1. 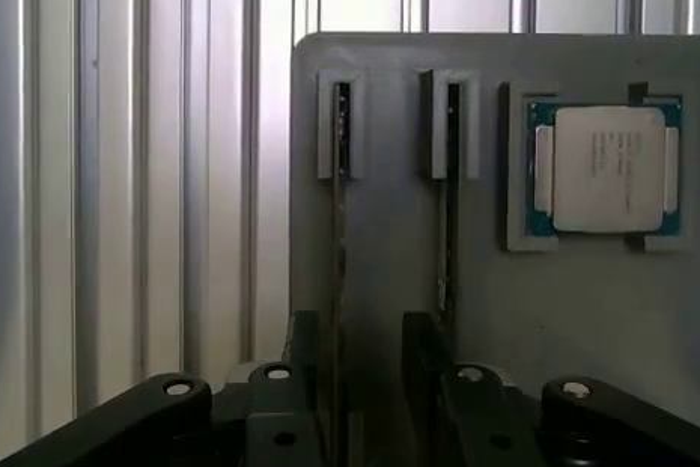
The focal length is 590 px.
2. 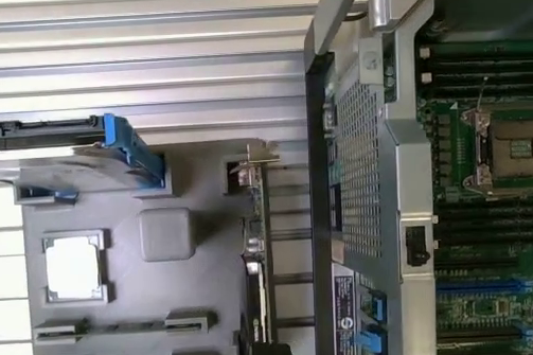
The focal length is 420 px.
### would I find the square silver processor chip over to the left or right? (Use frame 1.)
right

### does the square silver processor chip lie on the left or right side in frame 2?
left

